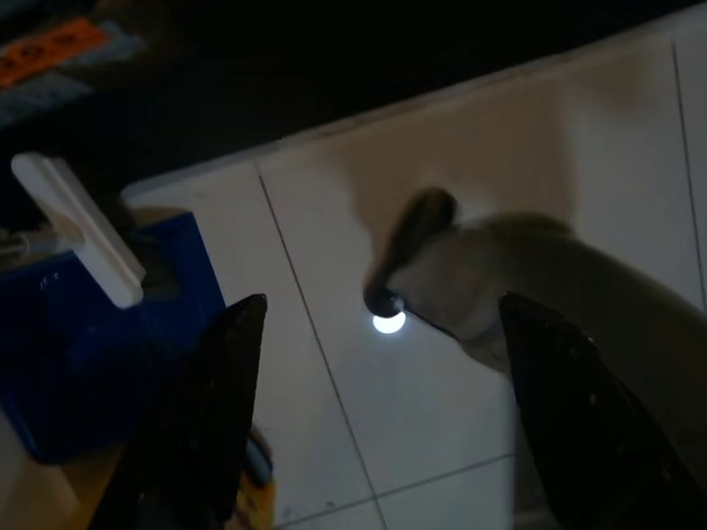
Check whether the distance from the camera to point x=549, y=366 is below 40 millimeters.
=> no
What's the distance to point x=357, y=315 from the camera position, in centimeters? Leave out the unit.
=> 63.7
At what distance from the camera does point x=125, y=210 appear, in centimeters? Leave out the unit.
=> 55.3
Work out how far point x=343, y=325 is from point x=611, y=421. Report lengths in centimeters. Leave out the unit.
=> 57.4
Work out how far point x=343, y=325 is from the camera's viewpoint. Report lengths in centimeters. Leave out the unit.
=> 64.0
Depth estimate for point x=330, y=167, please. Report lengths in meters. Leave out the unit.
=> 0.582
